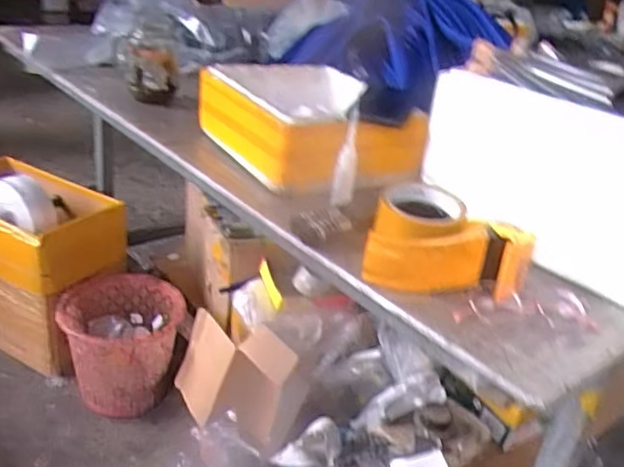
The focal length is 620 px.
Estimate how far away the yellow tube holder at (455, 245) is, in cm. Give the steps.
Edges: (370, 228), (529, 263)
Real size ≈ 17.0 cm
Apparent size = √((529 − 370)² + (263 − 228)²) = 163 px
Distance from the camera = focal length × real size ÷ apparent size = 620 × 17.0 ÷ 163 = 64.7 cm
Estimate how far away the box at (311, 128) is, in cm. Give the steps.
Edges: (200, 127), (428, 131)
Real size ≈ 34.0 cm
Apparent size = √((428 − 200)² + (131 − 127)²) = 228 px
Distance from the camera = focal length × real size ÷ apparent size = 620 × 34.0 ÷ 228 = 92.5 cm
